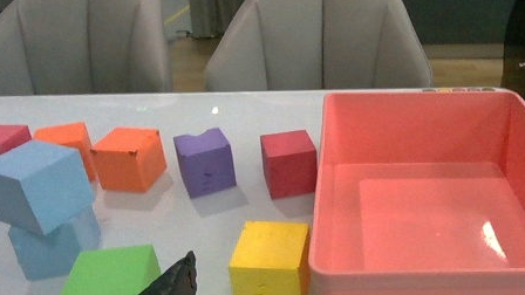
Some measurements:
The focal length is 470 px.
Test item: indicate whether the green cube is located left or right of the gripper.
1) right
2) left
=> 2
How far forward, along the gripper's axis, is the green cube from the tips of the jaws?
1) 20 centimeters
2) 13 centimeters
=> 1
Does pointing the jaws straight at the green cube require an upward or a downward shift in the gripper camera image?
1) up
2) down
=> 2
